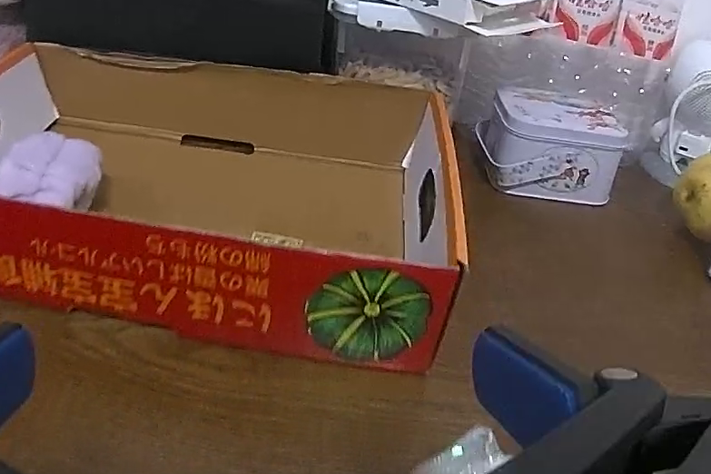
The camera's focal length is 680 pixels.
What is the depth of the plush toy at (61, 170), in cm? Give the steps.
Physical size ≈ 6.1 cm
Edge pixels: (1, 160), (101, 177)
Apparent size = √((101 − 1)² + (177 − 160)²) = 101 px
Distance from the camera = focal length × physical size / apparent size = 680 × 6.1 / 101 = 41.1 cm
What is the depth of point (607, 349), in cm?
34.1
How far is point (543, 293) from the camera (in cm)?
38.7
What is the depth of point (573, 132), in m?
0.465
